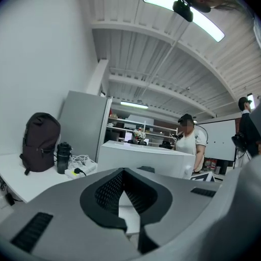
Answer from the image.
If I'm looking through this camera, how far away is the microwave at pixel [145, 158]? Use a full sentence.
The camera sees the microwave at pixel [145, 158] at a depth of 27 cm.
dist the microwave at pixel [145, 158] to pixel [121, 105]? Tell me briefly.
Straight-line distance, the microwave at pixel [145, 158] to pixel [121, 105]: 419 cm.
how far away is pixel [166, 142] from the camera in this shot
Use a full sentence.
The depth at pixel [166, 142] is 283 cm.
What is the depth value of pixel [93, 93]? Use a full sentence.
The distance from the camera to pixel [93, 93] is 138 cm.
